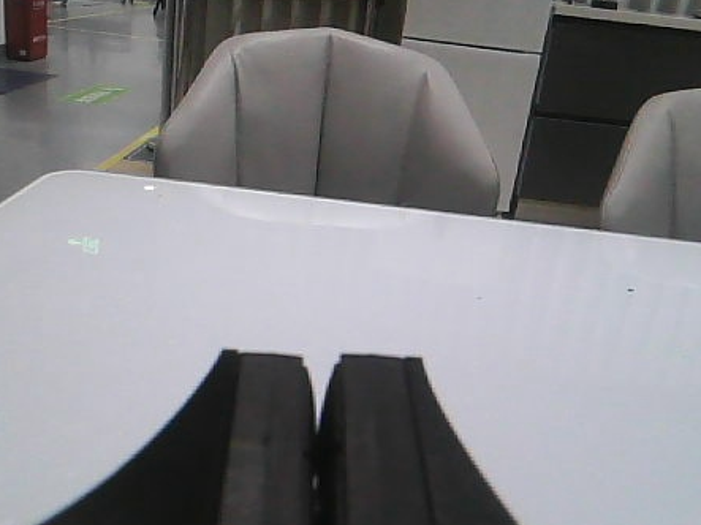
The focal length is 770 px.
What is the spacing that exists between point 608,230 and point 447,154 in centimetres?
25.5

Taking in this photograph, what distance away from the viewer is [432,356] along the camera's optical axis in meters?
0.582

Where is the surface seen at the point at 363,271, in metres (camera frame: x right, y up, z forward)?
(0.012, -0.008, 0.725)

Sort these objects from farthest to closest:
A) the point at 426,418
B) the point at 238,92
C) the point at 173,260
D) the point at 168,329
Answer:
the point at 238,92
the point at 173,260
the point at 168,329
the point at 426,418

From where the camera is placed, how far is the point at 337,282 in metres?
0.693

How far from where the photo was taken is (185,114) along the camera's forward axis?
1.100m

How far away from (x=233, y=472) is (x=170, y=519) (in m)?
0.011

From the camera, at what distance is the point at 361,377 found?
110mm

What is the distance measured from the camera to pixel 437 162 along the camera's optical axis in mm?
1144

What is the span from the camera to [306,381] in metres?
0.111

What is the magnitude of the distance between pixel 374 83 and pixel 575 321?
62.9 centimetres

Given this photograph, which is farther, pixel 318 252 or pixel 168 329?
pixel 318 252

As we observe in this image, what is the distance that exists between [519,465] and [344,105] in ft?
2.707

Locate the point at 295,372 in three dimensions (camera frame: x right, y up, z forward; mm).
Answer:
(-8, -16, 113)

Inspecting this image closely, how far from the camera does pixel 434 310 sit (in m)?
0.659

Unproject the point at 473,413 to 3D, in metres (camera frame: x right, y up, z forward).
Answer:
(0.080, -0.098, 0.513)

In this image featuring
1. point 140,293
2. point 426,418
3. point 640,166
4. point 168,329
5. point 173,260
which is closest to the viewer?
point 426,418

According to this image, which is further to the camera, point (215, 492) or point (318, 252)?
point (318, 252)

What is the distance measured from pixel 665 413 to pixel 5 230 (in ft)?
1.833

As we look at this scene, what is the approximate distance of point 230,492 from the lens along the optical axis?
0.084 metres

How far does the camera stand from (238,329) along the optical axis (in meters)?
0.584

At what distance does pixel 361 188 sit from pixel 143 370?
2.401 feet

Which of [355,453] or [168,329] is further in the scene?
[168,329]
